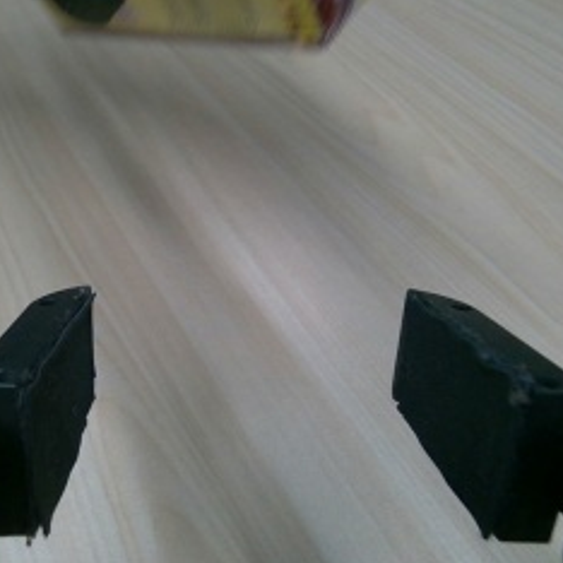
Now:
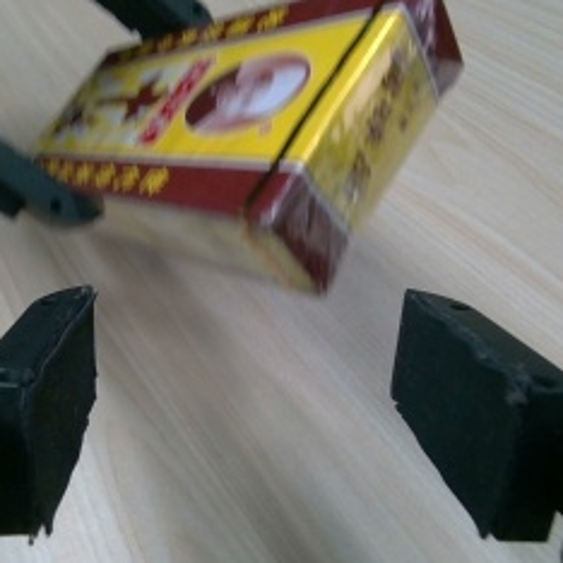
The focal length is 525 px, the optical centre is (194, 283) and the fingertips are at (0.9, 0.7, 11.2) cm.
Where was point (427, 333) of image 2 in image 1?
[430, 332]
